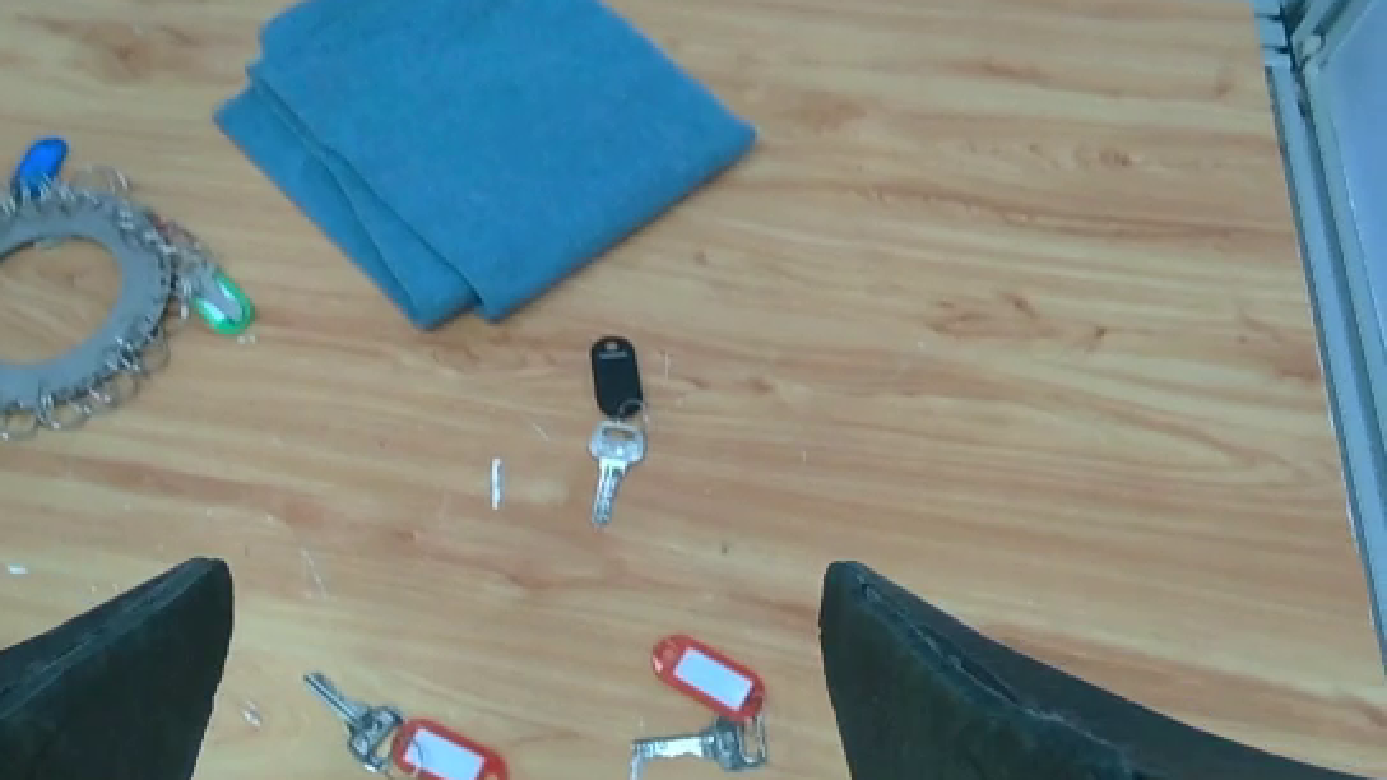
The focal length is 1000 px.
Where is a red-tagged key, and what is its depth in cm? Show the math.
Location: (692, 666)
Endpoints: (655, 645), (761, 706)
Apparent span = √((761 − 655)² + (706 − 645)²) = 122 px
Real span ≈ 4.9 cm
Depth = focal length × real span ÷ apparent span = 1000 × 4.9 ÷ 122 = 40.2 cm
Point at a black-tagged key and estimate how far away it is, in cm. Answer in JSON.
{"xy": [618, 391], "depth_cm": 47.5}
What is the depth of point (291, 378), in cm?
49.1
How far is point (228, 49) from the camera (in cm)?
61.6
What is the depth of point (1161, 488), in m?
0.442
